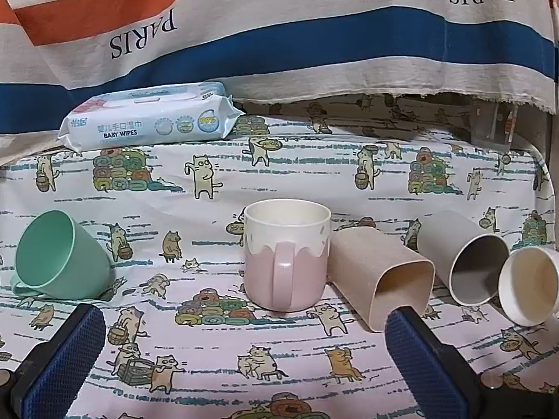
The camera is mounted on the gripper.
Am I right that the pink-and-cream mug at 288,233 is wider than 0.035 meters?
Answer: yep
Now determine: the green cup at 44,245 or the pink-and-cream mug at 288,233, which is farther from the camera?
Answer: the green cup
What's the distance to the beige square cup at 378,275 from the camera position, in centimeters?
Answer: I'd estimate 25.3 centimeters.
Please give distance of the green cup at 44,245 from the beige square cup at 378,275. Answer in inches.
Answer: approx 13.6 inches
